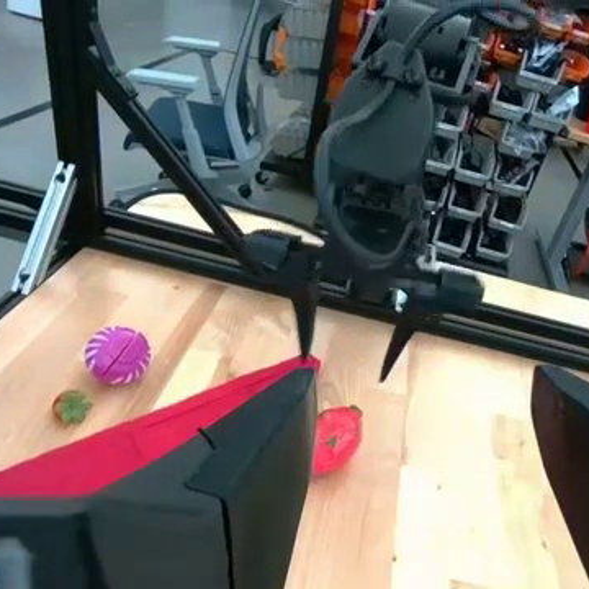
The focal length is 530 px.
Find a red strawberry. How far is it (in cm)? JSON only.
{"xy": [339, 424], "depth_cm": 45.6}
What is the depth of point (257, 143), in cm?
216.0
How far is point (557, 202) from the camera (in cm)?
336.2
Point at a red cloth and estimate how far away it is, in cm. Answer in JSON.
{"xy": [77, 468], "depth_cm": 41.5}
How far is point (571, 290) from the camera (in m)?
2.529
